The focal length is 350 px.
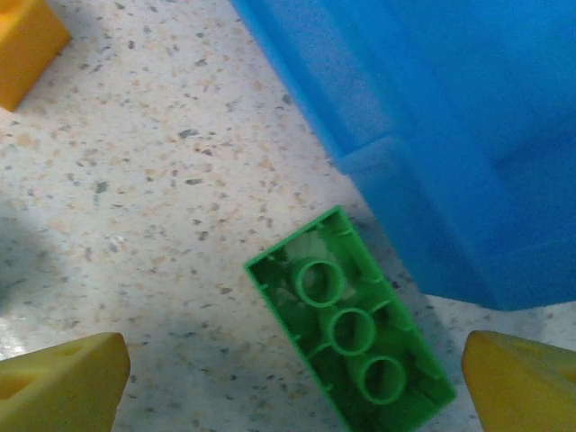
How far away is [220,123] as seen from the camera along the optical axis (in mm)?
118

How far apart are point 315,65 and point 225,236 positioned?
59 millimetres

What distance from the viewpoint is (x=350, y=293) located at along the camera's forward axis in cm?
11.5

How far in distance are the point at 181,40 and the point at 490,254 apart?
0.113 meters

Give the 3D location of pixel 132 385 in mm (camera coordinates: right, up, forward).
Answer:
(-48, -51, 106)

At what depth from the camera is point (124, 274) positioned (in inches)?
4.28

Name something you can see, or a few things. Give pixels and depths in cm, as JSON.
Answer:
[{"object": "green brick", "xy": [351, 329], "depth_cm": 11.2}]

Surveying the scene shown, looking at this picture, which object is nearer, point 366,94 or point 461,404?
point 366,94

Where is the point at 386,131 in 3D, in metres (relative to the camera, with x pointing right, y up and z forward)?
(0.020, 0.018, 0.072)

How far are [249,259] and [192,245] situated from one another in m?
0.019

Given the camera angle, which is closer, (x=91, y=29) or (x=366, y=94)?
(x=366, y=94)

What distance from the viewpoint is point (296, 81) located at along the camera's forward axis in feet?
0.300

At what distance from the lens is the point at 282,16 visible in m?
0.085

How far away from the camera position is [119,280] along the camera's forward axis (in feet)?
0.356

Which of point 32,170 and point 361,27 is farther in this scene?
point 32,170

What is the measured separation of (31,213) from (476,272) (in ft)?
0.399

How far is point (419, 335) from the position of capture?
104 mm

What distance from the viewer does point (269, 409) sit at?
112 mm
